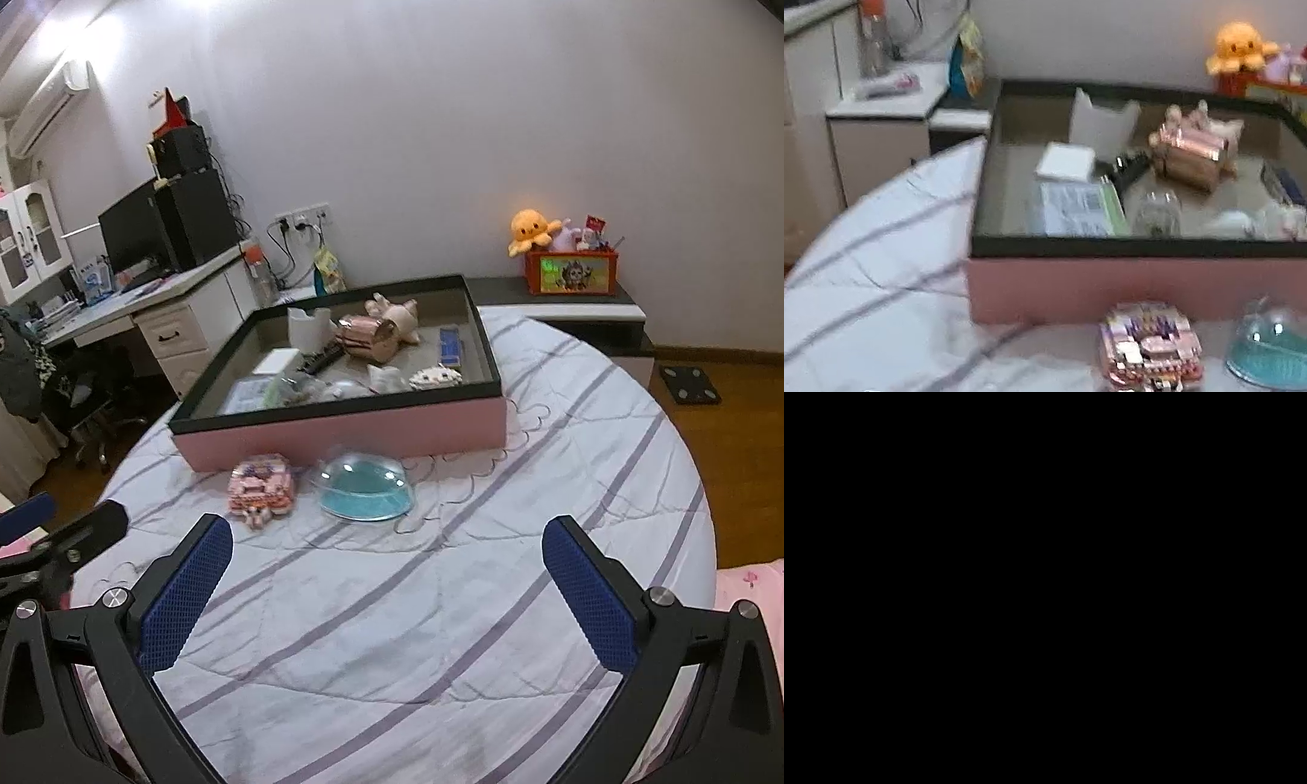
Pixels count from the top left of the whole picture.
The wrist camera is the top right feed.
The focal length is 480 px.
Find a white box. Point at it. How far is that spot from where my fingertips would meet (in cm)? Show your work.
Where the fingertips would meet: pixel (1092, 383), depth ≈ 13.1 cm
White box: pixel (1065, 160), depth ≈ 35.5 cm
Ahead = object depth − fingertip depth = 35.5 − 13.1 = 22.4 cm
Right of the fingertips ≈ -2.1 cm
Down from the fingertips ≈ -10.8 cm
Straight-line distance = √(ahead² + right² + down²) = √(22.4² + (-2.1)² + (-10.8)²) = 25.0 cm
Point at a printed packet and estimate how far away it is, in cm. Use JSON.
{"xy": [1076, 206], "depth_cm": 29.4}
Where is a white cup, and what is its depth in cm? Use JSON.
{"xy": [1101, 117], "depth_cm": 37.1}
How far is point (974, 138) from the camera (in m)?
1.164
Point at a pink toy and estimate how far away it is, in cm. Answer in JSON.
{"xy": [1150, 354], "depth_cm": 23.0}
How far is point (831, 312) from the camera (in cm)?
24.9
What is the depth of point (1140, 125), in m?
0.434
